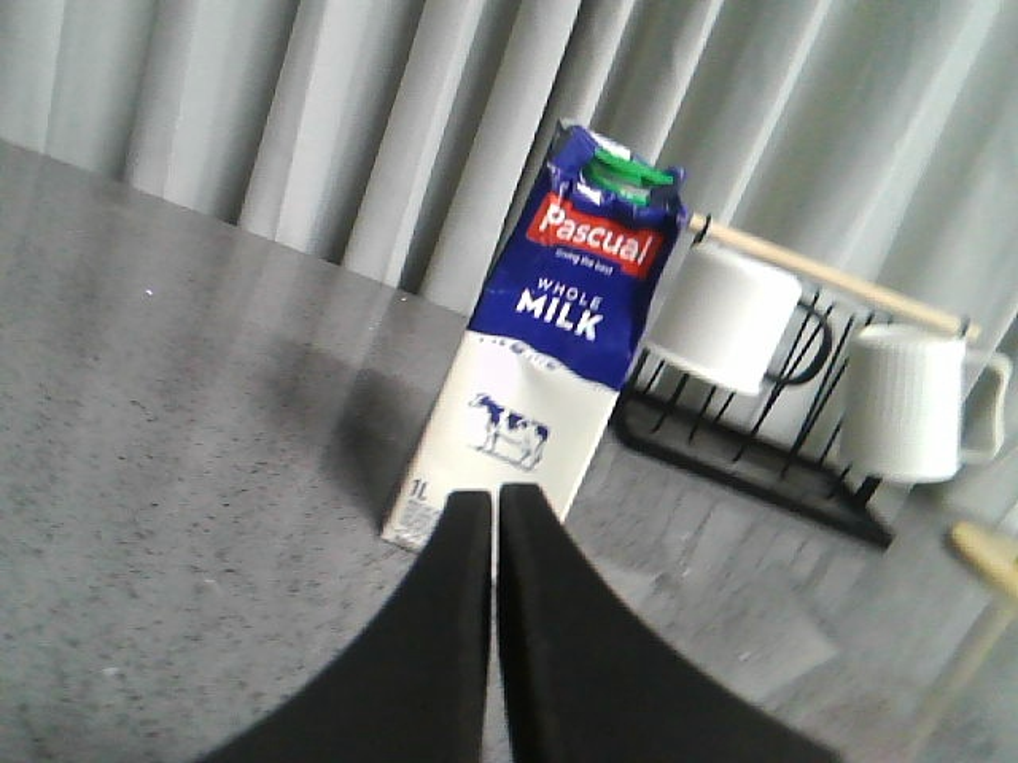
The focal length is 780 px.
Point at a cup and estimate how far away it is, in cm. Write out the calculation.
Position in the image: (907, 372)
Opposite edges: (915, 481), (932, 336)
Size in the image = √((932 − 915)² + (481 − 336)²) = 146 px
Actual size ≈ 10.7 cm
Distance from the camera = focal length × actual size ÷ size in the image = 780 × 10.7 ÷ 146 = 57.2 cm
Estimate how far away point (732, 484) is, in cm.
61.4
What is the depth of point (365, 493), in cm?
38.9
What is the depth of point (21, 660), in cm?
23.0
